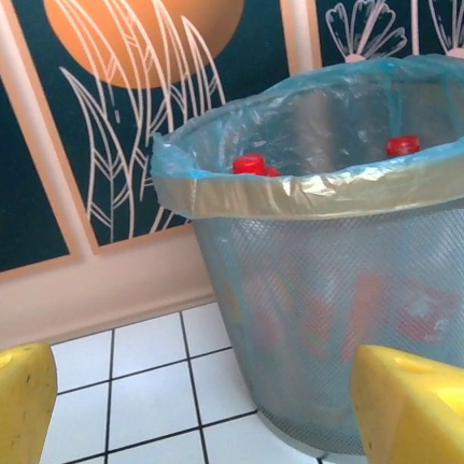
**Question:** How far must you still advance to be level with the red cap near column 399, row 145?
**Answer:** 318 millimeters

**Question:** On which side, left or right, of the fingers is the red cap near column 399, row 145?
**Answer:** Right

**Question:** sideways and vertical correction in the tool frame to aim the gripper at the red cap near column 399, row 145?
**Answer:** 189 millimeters to the right, then 51 millimeters down

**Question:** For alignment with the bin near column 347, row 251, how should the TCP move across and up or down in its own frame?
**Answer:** 89 millimeters to the right, then 64 millimeters down

